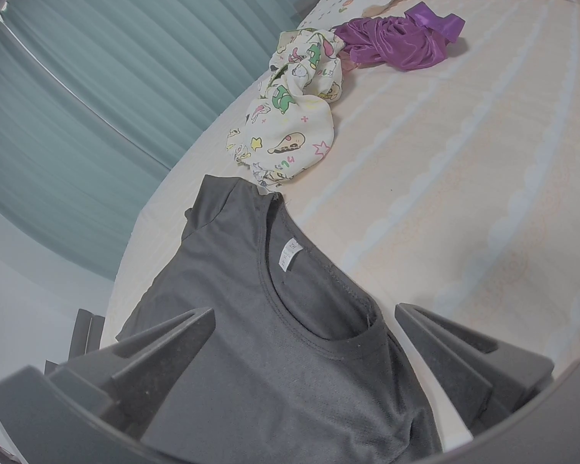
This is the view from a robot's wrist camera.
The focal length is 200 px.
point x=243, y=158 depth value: 30 centimetres.
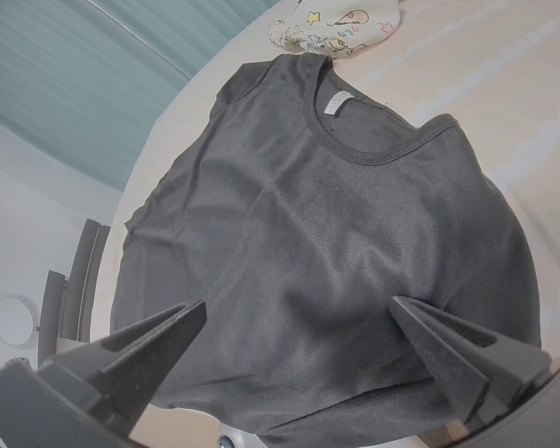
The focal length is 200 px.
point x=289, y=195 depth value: 16 centimetres.
